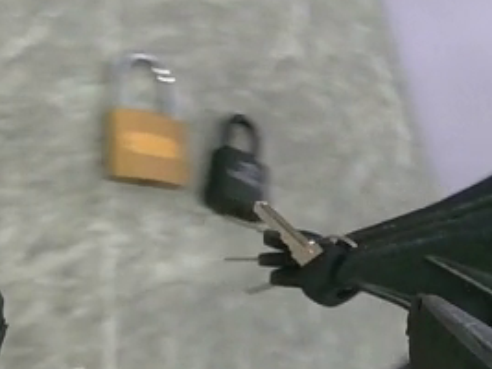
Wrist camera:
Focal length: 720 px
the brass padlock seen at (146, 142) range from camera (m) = 0.52
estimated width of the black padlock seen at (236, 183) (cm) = 5
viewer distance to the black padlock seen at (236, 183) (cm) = 56
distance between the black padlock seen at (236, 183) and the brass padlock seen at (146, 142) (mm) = 82
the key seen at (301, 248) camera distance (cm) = 28
